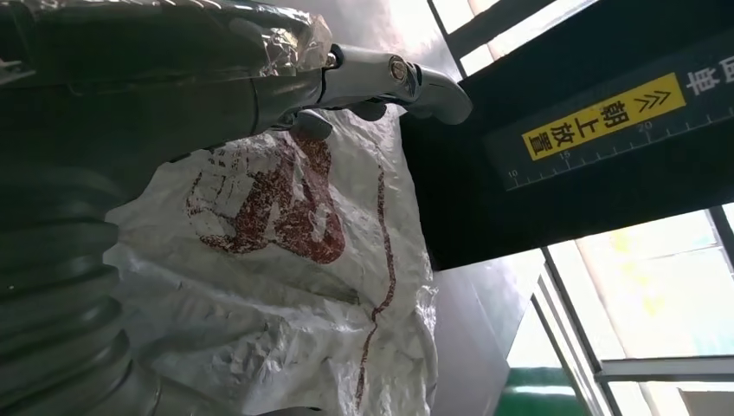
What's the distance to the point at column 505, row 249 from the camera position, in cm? 33 cm
